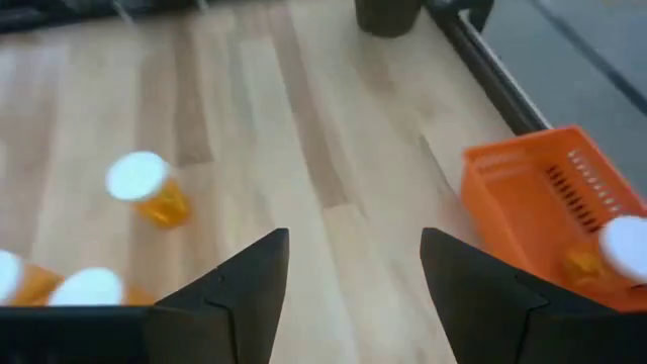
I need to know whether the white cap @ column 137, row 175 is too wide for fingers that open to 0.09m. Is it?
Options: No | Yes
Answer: No
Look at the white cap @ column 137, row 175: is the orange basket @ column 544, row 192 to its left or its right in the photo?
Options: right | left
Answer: right
